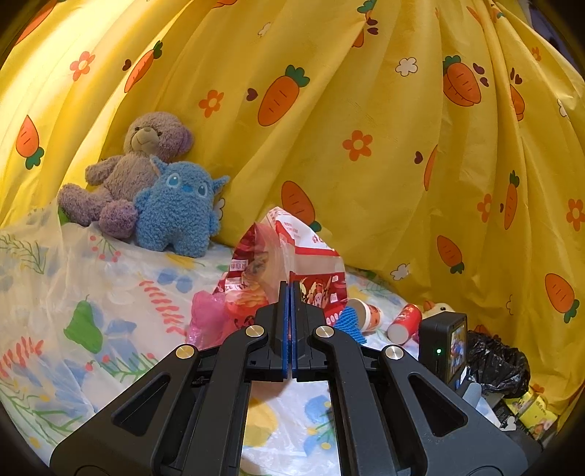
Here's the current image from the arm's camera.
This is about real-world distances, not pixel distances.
Tell me the distance between the spot at (321, 253) and the spot at (188, 95).
They're about 59.5 centimetres apart.

Of the spot at (321, 253) and the spot at (134, 304), which one is farther from the camera?
The spot at (134, 304) is the farther one.

Estimate the distance between the camera and the spot at (370, 65).
The depth is 46.1 centimetres.

How far back from the lens is the spot at (416, 112)?
Close to 43.1 centimetres.

what depth is the spot at (476, 234) at
It's about 51.3 centimetres away.

Can you tell how far the spot at (200, 242) is from the camera?
About 44.4 centimetres.

What's the 3D distance the spot at (370, 65) to the spot at (416, 112)?
It's about 19.3 centimetres.

